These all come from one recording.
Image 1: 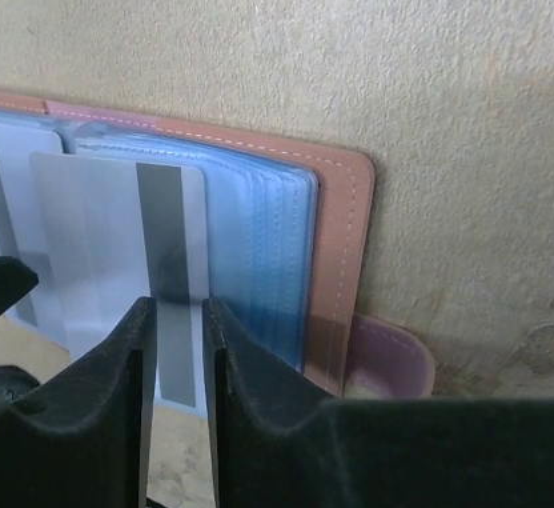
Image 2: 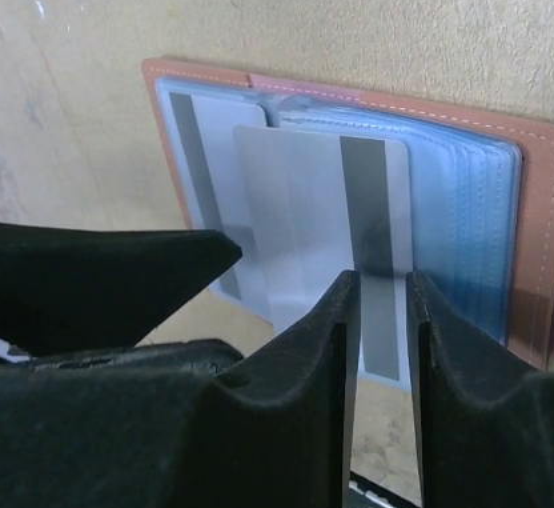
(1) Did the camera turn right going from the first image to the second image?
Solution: No.
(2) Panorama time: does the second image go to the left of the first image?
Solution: Yes.
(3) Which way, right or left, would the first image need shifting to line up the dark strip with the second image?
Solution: Right.
